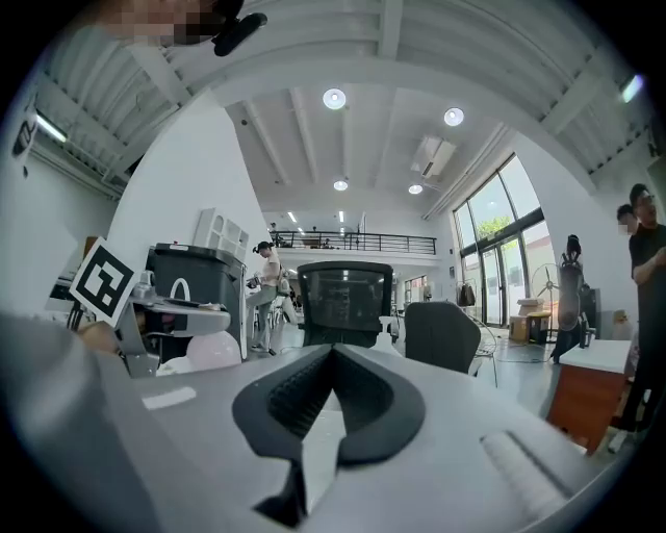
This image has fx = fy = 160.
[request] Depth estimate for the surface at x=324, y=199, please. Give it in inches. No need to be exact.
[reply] Maybe 248 inches.
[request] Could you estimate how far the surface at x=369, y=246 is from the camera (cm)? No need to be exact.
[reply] Roughly 631 centimetres from the viewpoint.
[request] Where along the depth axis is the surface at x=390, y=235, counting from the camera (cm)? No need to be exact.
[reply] That's 628 centimetres.
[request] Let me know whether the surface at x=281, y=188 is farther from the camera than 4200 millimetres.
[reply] Yes.
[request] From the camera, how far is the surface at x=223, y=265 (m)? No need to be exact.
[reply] That's 0.82 metres.
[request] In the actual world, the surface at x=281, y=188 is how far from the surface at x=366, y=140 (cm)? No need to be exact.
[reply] I'd say 400 centimetres.
